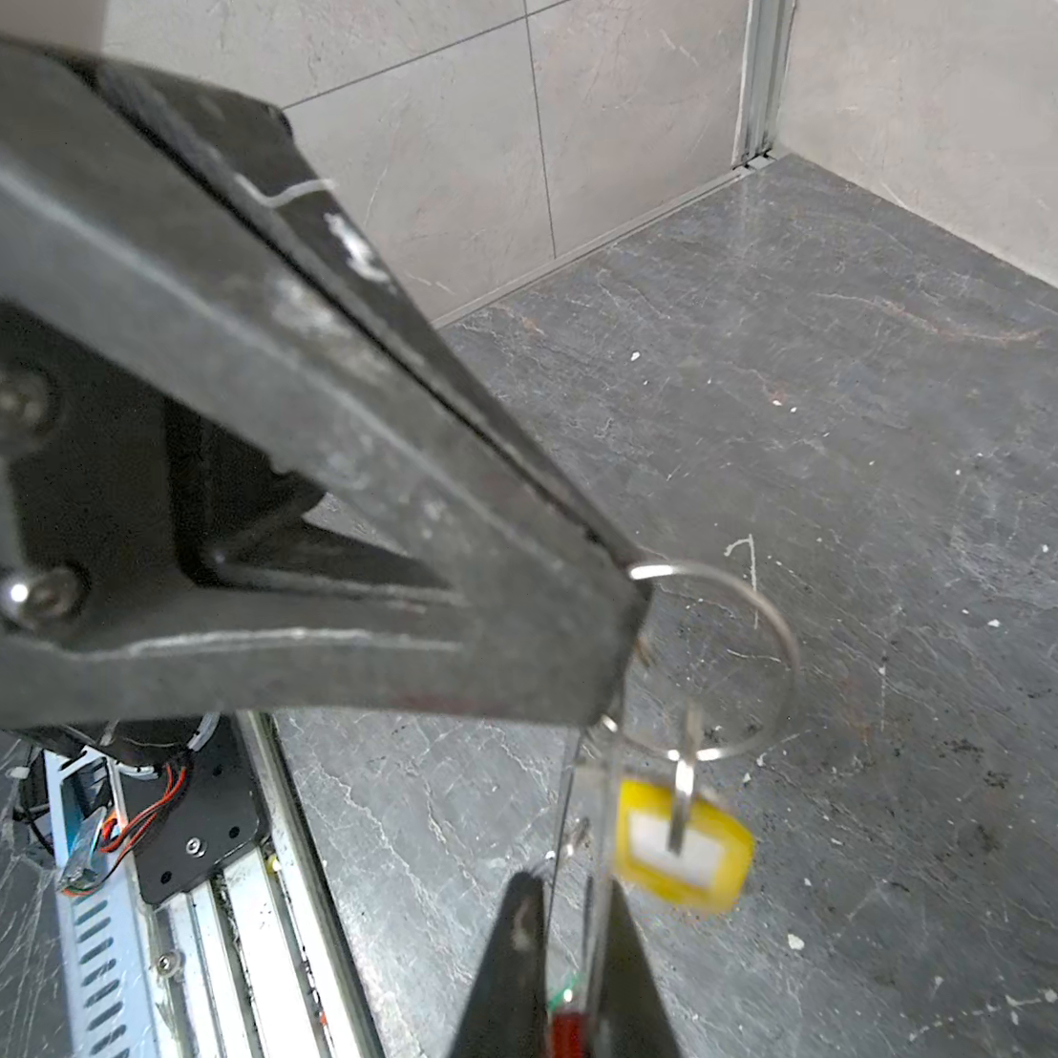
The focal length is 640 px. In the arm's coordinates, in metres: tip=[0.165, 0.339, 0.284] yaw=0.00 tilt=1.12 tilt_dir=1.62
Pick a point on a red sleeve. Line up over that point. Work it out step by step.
Red sleeve: pixel (571, 1056)
Going straight down, the gripper lands at: (560, 905)
Error right in the image ≈ 0.004 m
Error up in the image ≈ -0.017 m
Image right, in the arm's axes = (cos(yaw), sin(yaw)) = (cos(0.00), sin(0.00)) = (1.000, 0.000)
Image up, in the arm's axes = (-sin(yaw), cos(yaw)) = (0.000, 1.000)
Move = error right · image right + error up · image up = 0.004 · (1.000, 0.000) + (-0.017) · (0.000, 1.000) = (0.004, -0.017) m
Target = tip + move = (0.165, 0.339) + (0.004, -0.017) = (0.169, 0.322) m
Length of the move = √(0.004² + (-0.017)²) = 0.017 m
Lined up to begin with (within 0.02 m)? 0.017 < 0.02, so yes
